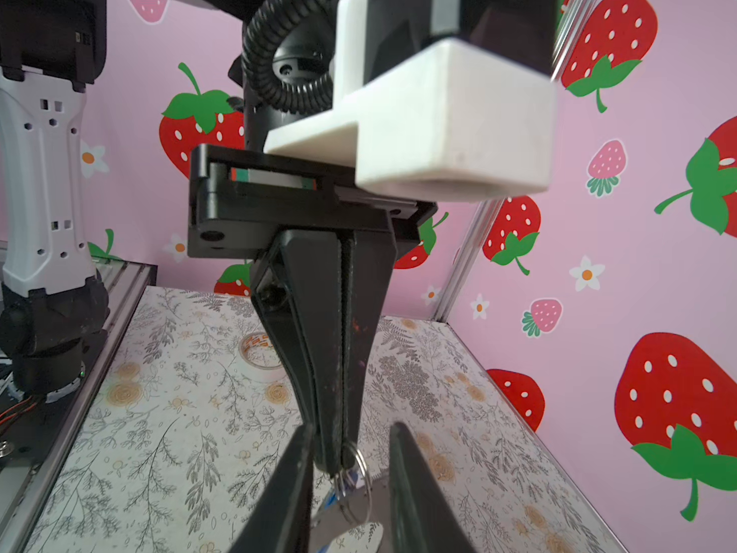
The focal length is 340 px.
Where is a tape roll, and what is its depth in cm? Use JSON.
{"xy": [261, 367], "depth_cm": 53.2}
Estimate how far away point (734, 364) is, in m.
0.437
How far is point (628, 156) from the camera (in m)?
0.593
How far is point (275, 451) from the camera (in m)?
0.440
